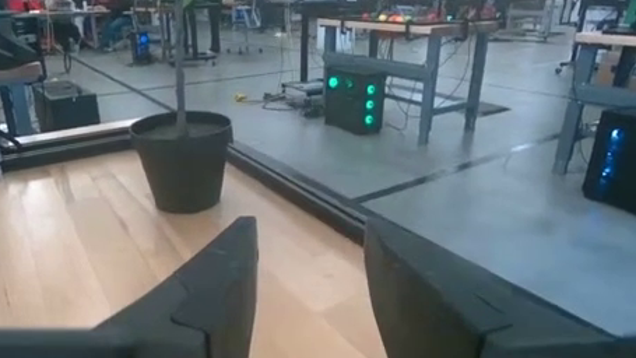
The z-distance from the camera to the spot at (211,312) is 6 cm.
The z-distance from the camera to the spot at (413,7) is 324 cm.
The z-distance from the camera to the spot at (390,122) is 382 cm.
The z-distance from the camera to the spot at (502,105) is 432 cm.
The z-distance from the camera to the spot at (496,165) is 305 cm.
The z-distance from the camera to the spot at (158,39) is 535 cm.
